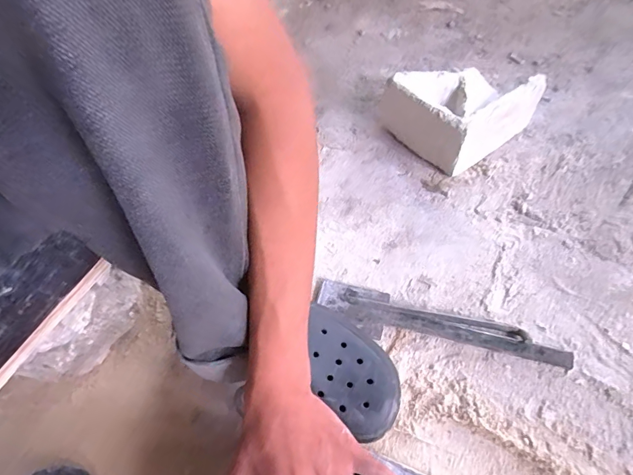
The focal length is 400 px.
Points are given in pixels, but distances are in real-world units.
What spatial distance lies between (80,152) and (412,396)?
44.1 cm

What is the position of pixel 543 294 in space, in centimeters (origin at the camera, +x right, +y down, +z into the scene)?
(31.1, 7.8, 54.4)

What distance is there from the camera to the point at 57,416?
495 millimetres

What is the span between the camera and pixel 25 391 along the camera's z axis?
51.2 cm

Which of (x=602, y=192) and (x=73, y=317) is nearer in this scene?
(x=73, y=317)

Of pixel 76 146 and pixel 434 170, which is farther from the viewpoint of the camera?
pixel 434 170

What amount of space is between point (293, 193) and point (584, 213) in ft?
1.796

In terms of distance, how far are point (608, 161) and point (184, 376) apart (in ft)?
2.478

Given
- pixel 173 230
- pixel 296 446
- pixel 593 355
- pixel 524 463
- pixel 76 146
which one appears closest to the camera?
pixel 76 146

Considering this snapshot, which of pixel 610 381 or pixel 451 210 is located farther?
pixel 451 210

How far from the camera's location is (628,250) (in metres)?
0.586

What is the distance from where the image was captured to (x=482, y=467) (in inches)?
17.49

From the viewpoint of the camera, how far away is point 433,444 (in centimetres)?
45.8

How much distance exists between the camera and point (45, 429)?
0.487 metres

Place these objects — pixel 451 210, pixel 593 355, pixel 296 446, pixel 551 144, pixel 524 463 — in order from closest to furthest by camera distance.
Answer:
pixel 296 446 → pixel 524 463 → pixel 593 355 → pixel 451 210 → pixel 551 144

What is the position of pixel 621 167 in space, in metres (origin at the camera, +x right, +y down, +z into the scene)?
(0.521, -0.119, 0.686)

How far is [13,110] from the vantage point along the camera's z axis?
15.4 cm

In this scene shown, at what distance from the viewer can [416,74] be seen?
67.4cm

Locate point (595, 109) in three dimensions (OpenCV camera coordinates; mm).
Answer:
(520, -238, 757)

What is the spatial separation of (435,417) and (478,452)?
5.8 centimetres

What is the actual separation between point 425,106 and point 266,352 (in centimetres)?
47.5

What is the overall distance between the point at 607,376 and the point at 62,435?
66.8cm

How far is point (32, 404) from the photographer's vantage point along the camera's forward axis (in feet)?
1.645
